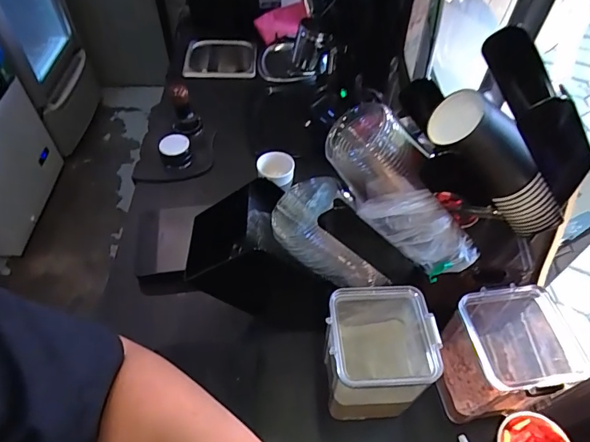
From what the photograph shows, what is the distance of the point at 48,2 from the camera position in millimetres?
1719

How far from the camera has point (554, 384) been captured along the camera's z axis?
0.421 metres

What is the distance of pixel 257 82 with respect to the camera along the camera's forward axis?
100.5cm

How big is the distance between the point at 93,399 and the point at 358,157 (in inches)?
10.90

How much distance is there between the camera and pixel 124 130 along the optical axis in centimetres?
218.8

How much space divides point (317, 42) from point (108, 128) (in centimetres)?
179.0

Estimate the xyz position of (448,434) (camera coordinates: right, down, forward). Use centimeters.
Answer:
(19.3, 26.8, 52.8)

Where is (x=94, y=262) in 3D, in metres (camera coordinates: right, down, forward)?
(-0.827, 0.172, 1.735)

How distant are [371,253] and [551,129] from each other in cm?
27.6

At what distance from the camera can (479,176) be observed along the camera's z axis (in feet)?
2.287

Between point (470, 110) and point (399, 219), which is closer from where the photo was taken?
point (470, 110)

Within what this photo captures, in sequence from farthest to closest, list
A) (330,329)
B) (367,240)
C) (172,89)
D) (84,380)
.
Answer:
(172,89) > (367,240) > (330,329) > (84,380)

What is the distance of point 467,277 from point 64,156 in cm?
194.0

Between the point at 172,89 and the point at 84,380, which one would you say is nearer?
the point at 84,380

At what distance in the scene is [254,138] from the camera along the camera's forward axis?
3.881ft

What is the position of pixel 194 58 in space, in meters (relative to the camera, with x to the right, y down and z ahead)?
(-0.270, -0.434, 1.126)

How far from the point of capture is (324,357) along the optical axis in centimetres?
57.6

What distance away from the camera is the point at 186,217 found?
755mm

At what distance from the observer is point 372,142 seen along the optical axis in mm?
366

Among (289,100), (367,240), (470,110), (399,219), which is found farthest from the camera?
(289,100)

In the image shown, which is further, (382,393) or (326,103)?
(326,103)

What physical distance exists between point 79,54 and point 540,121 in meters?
2.027

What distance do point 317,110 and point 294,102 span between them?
0.120 meters
